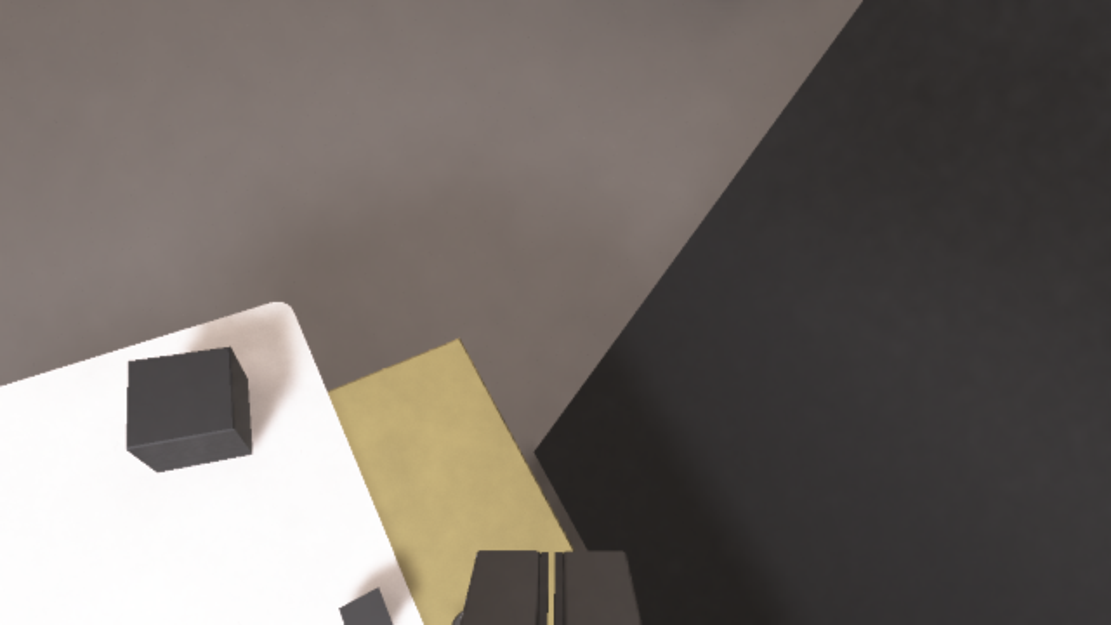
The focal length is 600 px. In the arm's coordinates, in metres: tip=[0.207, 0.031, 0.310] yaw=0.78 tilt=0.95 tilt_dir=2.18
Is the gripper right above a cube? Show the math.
Cube: pixel (367, 610)
Where the gripper would land if it went straight down: below the picture
Gap right in the picture ≈ -0.039 m
Gap up in the picture ≈ 0.008 m
Picture right, in the arm's axes = (cos(yaw), sin(yaw)) = (cos(0.78), sin(0.78)) = (0.711, 0.703)
Picture up, in the arm's axes = (-sin(yaw), cos(yaw)) = (-0.703, 0.711)
Move = gap right × picture right + gap up × picture up = -0.039 × (0.711, 0.703) + 0.008 × (-0.703, 0.711) = (-0.033, -0.022) m
Goal = tip + move = (0.207, 0.031) + (-0.033, -0.022) = (0.174, 0.009) m
Length of the move = √((-0.033)² + (-0.022)²) = 0.040 m
Lined up (within 0.02 m)? 0.040 ≥ 0.02, so no
